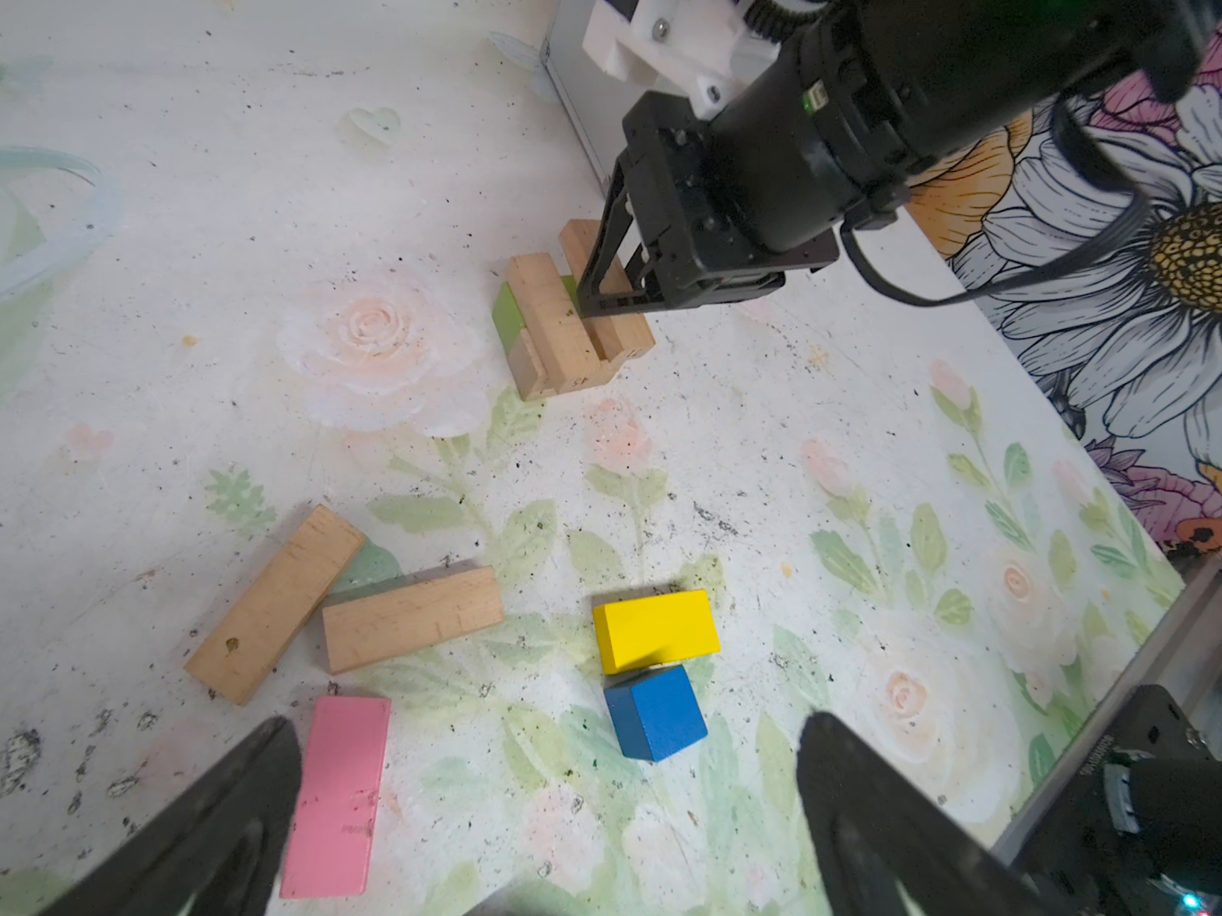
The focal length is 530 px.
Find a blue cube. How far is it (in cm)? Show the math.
Location: (651, 702)
Edges: (614, 728), (696, 700)
Span in the image = sqrt((696 - 614)**2 + (728 - 700)**2) = 87 px
Actual span ~ 3.9 cm
Distance from the camera = focal length * actual span / span in the image = 530 * 3.9 / 87 = 23.8 cm
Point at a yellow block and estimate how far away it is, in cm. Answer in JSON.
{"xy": [657, 630], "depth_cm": 25.9}
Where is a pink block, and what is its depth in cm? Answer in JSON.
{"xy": [330, 847], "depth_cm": 18.8}
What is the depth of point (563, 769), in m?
0.235
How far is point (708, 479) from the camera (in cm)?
32.7
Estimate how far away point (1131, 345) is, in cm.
49.1
